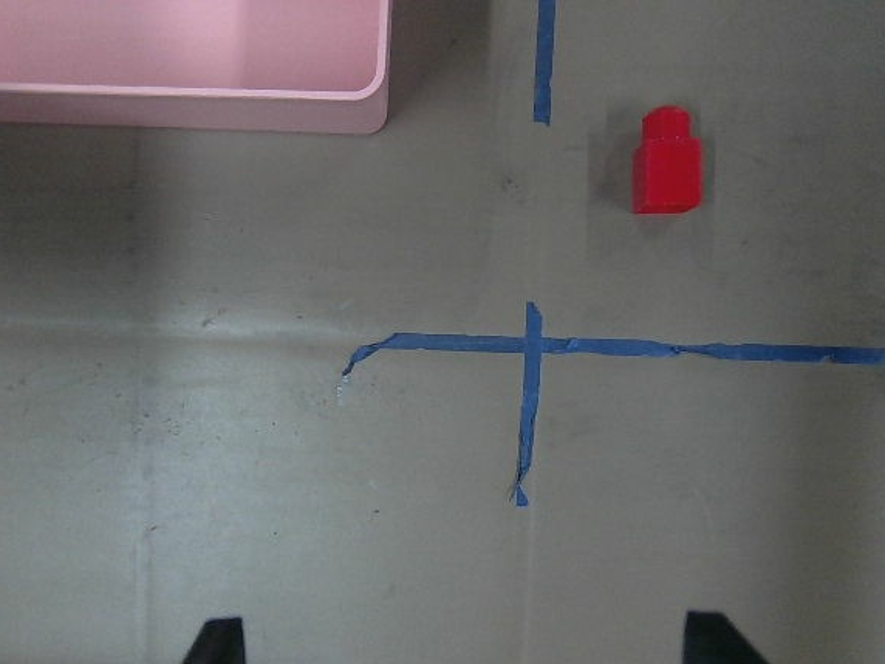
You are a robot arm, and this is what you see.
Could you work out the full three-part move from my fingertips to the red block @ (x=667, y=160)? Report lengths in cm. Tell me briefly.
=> Head 13.3 cm to the right, 14.8 cm up and 26.1 cm forward.
